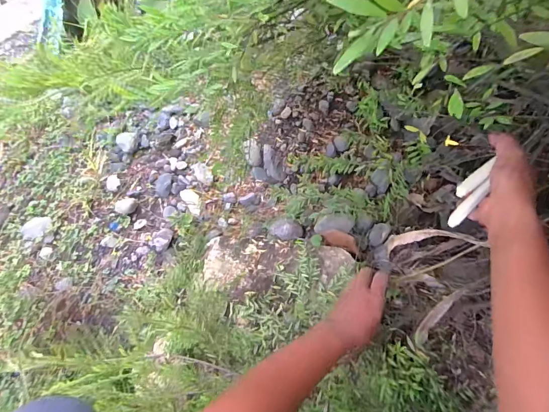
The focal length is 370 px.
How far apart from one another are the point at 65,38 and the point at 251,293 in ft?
3.124

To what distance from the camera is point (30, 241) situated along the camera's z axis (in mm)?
793

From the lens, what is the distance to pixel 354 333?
45.4 cm

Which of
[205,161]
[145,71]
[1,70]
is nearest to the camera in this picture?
[205,161]

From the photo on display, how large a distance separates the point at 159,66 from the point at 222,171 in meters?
0.391

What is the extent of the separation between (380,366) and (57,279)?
25.24 inches

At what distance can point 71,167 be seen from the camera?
0.926 meters

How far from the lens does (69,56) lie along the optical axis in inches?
42.32

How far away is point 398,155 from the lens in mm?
823

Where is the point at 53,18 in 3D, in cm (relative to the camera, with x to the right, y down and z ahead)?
(-66.5, -56.5, 110.4)

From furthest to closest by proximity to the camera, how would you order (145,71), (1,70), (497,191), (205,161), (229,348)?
(1,70) → (145,71) → (205,161) → (229,348) → (497,191)

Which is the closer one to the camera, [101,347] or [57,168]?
[101,347]

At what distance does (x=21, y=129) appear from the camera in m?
1.005

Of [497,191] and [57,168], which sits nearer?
[497,191]

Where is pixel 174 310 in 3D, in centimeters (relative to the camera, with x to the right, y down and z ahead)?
(-18.3, 19.2, 67.3)

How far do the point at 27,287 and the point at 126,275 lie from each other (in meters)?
0.189

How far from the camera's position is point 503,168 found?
15.23 inches

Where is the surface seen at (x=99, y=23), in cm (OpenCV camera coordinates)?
(-49.5, -51.8, 104.0)

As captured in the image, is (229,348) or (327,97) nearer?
(229,348)

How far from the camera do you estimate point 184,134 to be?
0.939 meters

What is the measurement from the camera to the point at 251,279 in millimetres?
722

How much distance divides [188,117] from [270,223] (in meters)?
0.380
